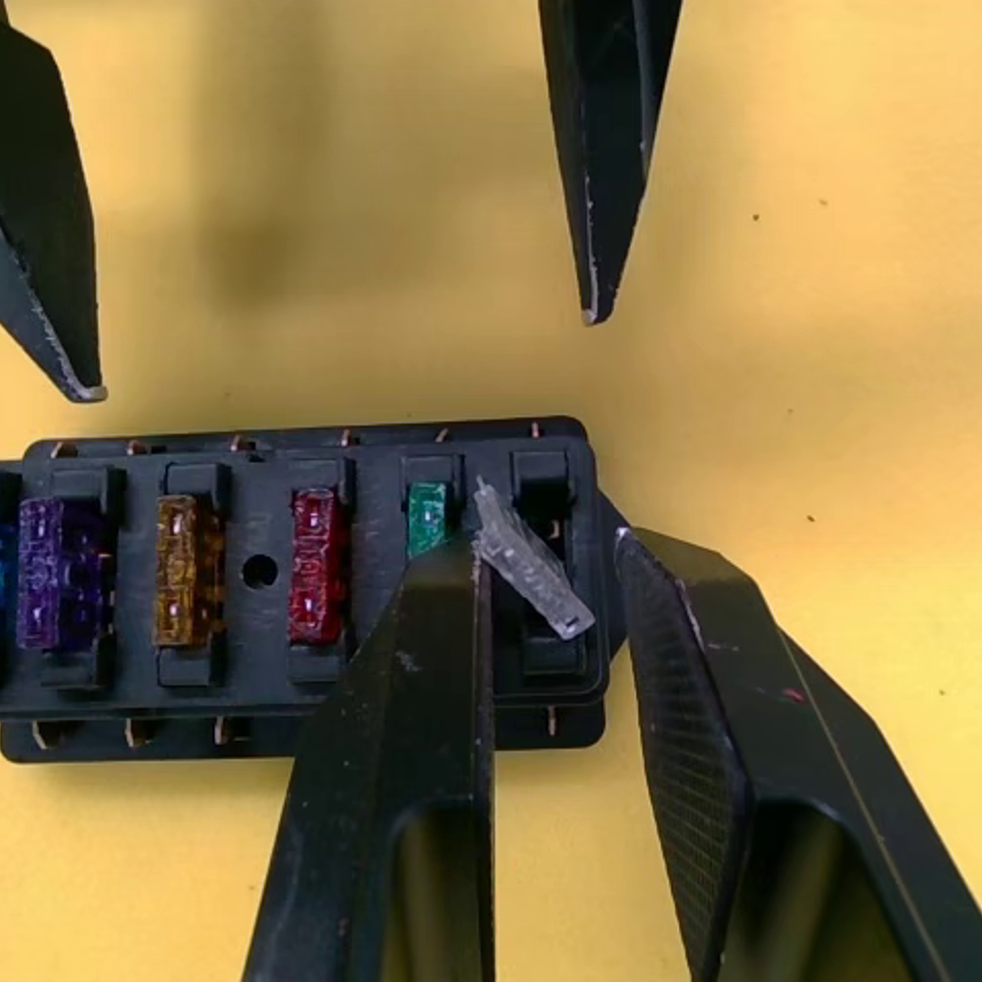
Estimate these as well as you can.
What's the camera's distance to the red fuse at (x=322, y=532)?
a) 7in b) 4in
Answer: b)
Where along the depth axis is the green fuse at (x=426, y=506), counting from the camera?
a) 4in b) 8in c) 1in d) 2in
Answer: a)
